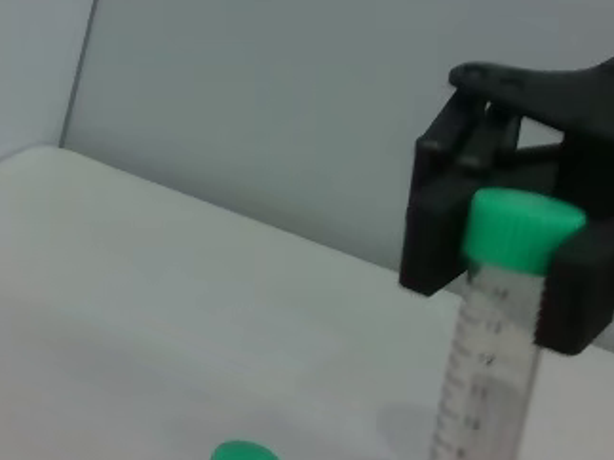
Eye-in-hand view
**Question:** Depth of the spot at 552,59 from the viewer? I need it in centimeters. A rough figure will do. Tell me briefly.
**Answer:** In camera coordinates, the spot at 552,59 has a depth of 75 cm.

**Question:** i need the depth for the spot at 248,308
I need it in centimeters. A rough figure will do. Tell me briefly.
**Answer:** From where the picture was taken, the spot at 248,308 is about 68 cm away.

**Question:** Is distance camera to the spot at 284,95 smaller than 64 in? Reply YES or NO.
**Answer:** YES

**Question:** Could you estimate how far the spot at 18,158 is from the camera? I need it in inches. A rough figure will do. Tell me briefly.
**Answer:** Relative to the camera, the spot at 18,158 sits at a depth of 31 in.

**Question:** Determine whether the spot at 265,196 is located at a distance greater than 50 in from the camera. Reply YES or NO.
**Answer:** NO

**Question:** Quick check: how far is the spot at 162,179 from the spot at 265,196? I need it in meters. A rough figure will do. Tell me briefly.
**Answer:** As the crow flies, the spot at 162,179 to the spot at 265,196 is 0.08 m.

